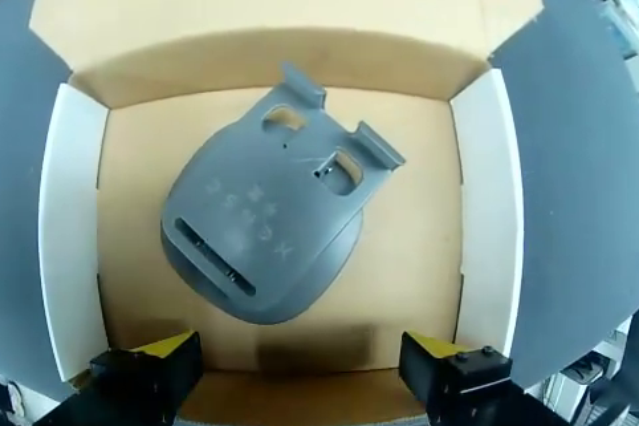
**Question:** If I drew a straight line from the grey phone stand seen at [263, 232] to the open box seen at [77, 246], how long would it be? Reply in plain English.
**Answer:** roughly 98 millimetres

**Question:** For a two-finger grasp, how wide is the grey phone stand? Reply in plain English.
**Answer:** Probably around 76 millimetres.

